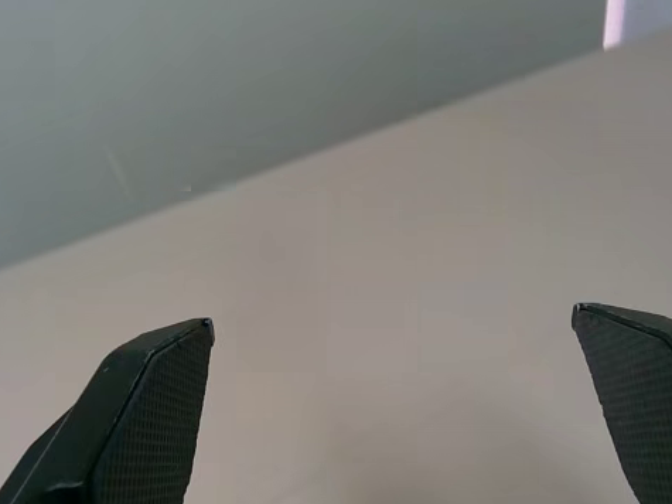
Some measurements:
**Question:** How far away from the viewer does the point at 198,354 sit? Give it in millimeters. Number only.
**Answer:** 96

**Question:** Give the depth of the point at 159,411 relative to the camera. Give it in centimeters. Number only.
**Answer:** 7.5

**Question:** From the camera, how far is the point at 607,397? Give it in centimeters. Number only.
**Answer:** 9.4

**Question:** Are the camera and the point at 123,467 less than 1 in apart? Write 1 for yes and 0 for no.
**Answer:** 0

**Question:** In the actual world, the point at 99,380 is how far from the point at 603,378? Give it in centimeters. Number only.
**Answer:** 8.1

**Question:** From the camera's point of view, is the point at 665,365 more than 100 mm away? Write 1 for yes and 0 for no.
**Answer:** 0

